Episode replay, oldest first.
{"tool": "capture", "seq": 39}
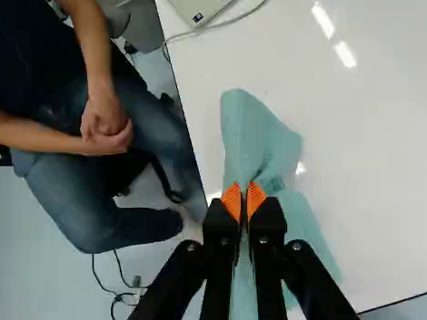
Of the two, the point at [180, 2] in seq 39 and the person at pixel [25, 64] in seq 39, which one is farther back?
The person at pixel [25, 64] in seq 39
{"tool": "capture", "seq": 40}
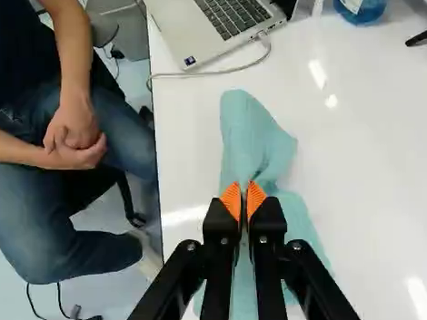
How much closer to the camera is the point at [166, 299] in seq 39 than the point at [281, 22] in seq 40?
28.5 centimetres
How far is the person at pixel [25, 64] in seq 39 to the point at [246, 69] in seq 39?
59.4 centimetres
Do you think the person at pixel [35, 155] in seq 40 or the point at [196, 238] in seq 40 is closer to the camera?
The point at [196, 238] in seq 40
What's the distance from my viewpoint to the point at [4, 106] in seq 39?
64.0 centimetres
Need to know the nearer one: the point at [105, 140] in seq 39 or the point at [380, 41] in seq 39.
The point at [380, 41] in seq 39
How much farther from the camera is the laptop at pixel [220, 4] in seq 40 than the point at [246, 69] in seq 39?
8.1 centimetres
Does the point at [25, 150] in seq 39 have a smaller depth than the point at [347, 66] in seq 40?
No
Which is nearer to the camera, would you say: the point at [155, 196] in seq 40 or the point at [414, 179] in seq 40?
The point at [414, 179] in seq 40
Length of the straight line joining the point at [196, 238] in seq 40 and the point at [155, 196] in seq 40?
94.7 centimetres
